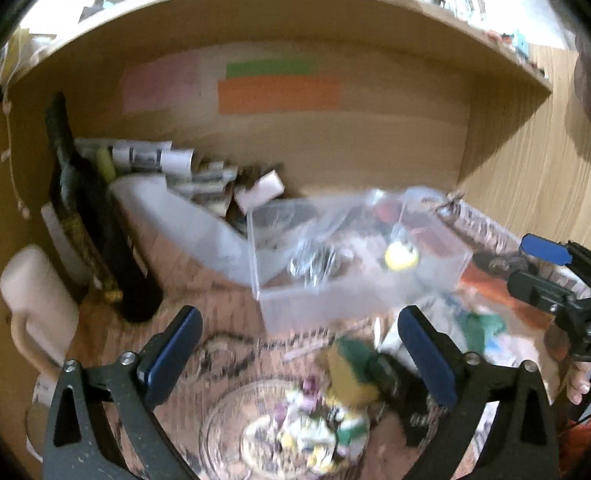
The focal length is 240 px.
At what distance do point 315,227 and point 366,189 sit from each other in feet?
0.537

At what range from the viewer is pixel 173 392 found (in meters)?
0.173

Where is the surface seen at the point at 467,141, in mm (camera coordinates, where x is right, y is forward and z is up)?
(396, 410, 227)

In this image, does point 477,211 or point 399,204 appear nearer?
point 399,204

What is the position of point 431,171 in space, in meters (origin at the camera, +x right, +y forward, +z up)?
(0.305, 0.458, 0.153)

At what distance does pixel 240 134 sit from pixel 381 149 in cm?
26.2

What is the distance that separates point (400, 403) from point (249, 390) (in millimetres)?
134

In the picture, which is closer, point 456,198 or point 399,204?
point 399,204

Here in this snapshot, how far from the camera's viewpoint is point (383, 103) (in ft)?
1.201

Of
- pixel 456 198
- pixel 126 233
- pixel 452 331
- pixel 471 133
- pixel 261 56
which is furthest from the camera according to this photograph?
pixel 456 198

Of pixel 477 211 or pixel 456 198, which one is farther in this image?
pixel 456 198

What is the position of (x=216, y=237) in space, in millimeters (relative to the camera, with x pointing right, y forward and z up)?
(-107, 313, 4)

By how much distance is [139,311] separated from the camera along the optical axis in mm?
246

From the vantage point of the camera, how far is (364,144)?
0.410 metres

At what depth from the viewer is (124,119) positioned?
0.299 meters

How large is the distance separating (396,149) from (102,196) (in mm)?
487

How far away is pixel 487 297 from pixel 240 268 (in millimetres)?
361

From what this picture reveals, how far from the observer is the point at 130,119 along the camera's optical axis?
0.303m

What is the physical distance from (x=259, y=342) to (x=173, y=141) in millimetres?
347

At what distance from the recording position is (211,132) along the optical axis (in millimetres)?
356

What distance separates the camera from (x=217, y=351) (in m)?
0.222

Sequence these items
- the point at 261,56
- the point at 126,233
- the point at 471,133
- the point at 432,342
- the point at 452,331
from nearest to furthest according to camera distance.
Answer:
the point at 432,342
the point at 452,331
the point at 126,233
the point at 261,56
the point at 471,133

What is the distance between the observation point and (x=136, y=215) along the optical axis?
0.225 metres
